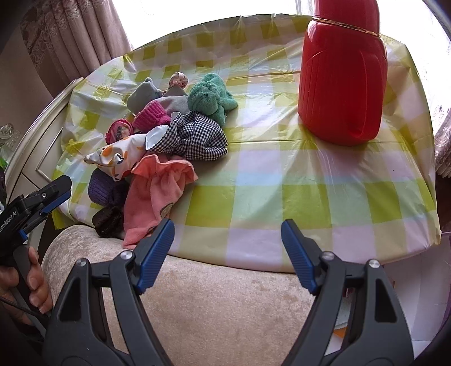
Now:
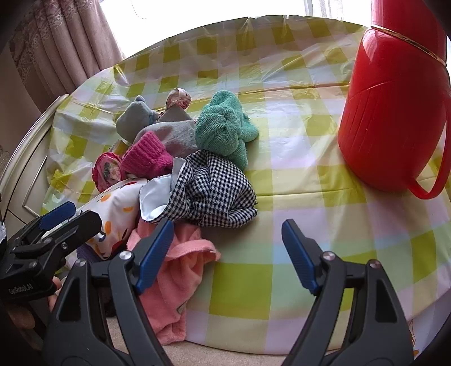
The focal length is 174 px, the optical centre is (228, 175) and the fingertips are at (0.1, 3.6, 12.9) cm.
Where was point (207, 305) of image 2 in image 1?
[184, 217]
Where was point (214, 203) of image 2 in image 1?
[195, 138]
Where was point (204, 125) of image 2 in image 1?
[194, 93]
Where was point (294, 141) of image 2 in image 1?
[264, 110]
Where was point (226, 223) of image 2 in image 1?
[203, 153]
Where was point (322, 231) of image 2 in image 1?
[276, 165]
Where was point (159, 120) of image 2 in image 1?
[163, 96]
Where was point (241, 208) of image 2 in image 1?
[215, 147]
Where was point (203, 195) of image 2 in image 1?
[189, 134]
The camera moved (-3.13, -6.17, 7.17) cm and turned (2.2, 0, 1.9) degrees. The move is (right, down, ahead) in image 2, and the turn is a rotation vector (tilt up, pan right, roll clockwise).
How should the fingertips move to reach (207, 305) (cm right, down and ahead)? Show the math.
Same point in image 1: (184, 217)
Lens distortion: too large to triangulate
Estimated depth ≈ 12.9 cm
Right of the camera ≈ -2.0 cm
Down from the camera ≈ 12.4 cm
Offset = (right, down, depth) − fingertips = (-2.0, 12.4, 12.9) − (0.1, 3.6, 12.9) = (-2.1, 8.8, 0.0) cm
Would the fingertips close on that exact spot? no
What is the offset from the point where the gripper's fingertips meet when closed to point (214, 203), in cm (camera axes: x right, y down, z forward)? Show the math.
Same point in image 1: (195, 138)
Lens distortion: small
Corrected for the turn = (195, 138) rotated by (-2.2, 0, -1.9) degrees = (194, 146)
Parallax in y = 146 − 203 = -57 px
Pixels from centre = 146 − 175 = -29 px
Depth = (focal length × move down − pixels from centre × move ahead) / parallax = (174 × (-6.17) − (-29) × 7.17) / (-57) = (-1073.58 − (-207.93)) / (-57) = -865.65 / (-57) = 15.2 cm
Right of the camera = (x − centre x) × depth / focal length = (214 − 228) × 15.2 / 174 = -1.2 cm
Down from the camera = (y − centre y) × depth / focal length = (203 − 175) × 15.2 / 174 = 2.4 cm
Offset = (right, down, depth) − fingertips = (-1.2, 2.4, 15.2) − (0.1, 3.6, 12.9) = (-1.3, -1.2, 2.3) cm
Would the fingertips close on that exact spot? no
